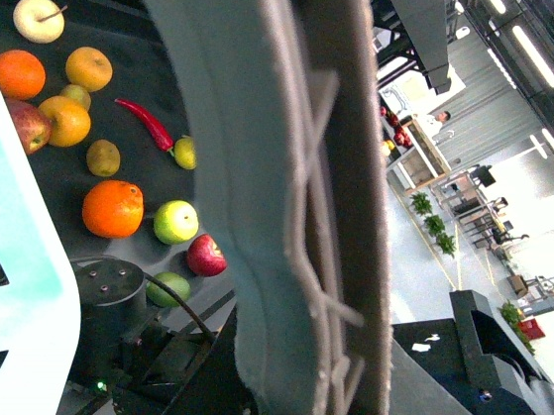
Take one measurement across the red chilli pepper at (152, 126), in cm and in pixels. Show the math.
Actual size ≈ 13.8 cm
Opposite edges: (126, 99), (172, 148)
Apparent size = √((172 − 126)² + (148 − 99)²) = 67 px
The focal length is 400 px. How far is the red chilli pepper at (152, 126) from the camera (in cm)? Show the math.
Distance = focal length × actual size ÷ apparent size = 400 × 13.8 ÷ 67 = 82.4 cm
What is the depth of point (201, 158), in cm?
6.6
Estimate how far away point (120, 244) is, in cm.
65.4
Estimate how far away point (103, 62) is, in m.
0.735
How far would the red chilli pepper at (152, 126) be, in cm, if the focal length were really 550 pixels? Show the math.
Distance = focal length × actual size ÷ apparent size = 550 × 13.8 ÷ 67 = 113.3 cm
